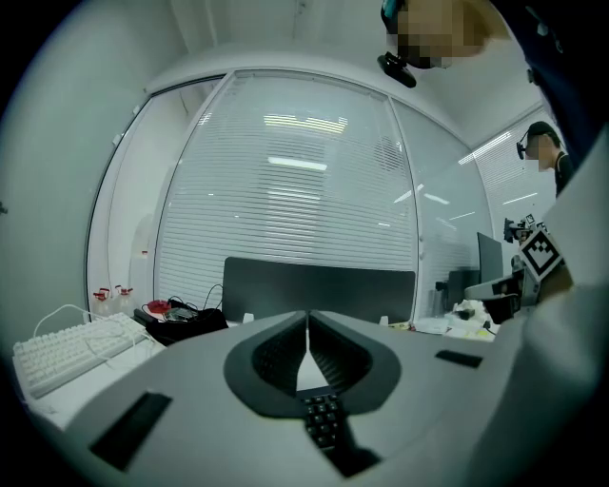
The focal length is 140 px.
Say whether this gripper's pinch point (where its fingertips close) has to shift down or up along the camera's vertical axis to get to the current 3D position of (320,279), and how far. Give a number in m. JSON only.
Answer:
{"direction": "down", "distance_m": 0.077}

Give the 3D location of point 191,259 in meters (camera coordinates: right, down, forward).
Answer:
(-0.448, 0.065, 0.477)

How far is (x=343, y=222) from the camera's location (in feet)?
1.882

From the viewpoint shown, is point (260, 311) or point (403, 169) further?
point (403, 169)

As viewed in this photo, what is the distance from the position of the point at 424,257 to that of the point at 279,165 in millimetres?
827

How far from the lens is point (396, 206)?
623mm

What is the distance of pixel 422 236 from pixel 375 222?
0.986 ft

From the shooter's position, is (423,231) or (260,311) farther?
(423,231)

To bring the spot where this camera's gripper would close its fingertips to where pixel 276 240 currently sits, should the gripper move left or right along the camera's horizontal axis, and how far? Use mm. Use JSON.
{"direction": "left", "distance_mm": 118}

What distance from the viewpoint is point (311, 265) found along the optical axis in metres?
0.502

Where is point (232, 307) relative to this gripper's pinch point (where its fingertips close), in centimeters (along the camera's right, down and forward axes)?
(-27.0, 18.0, 34.7)

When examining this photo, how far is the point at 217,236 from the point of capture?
50.1cm

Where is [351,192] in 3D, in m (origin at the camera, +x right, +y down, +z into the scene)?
(0.202, -0.221, 0.597)

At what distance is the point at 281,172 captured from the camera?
56.6cm

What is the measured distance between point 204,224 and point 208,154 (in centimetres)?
34.8

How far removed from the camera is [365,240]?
0.576m

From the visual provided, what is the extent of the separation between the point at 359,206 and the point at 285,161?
0.378m

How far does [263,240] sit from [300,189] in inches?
9.95

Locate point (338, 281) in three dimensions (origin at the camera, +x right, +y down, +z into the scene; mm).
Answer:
(119, 141, 508)

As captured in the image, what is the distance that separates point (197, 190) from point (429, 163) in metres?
1.345

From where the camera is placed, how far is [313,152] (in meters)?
0.602

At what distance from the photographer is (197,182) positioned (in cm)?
51.3

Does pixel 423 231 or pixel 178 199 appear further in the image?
pixel 423 231

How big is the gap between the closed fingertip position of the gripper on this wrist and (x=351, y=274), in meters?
0.443

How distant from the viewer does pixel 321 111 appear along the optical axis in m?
0.652

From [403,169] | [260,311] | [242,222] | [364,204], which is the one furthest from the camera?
[403,169]

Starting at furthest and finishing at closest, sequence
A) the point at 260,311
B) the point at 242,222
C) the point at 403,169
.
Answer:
the point at 403,169 > the point at 242,222 > the point at 260,311
